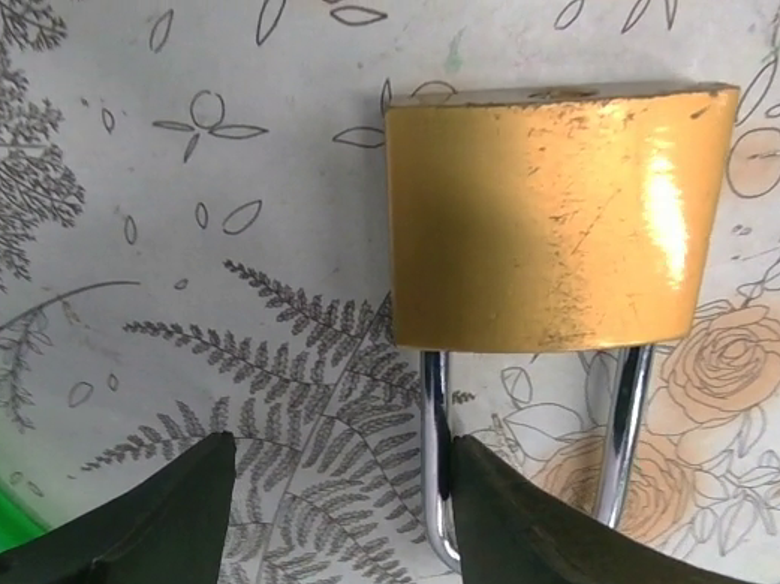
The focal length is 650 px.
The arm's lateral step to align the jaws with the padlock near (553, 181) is 1.4in to the right.
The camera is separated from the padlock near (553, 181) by 4.1in.
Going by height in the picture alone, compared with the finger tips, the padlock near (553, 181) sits higher.
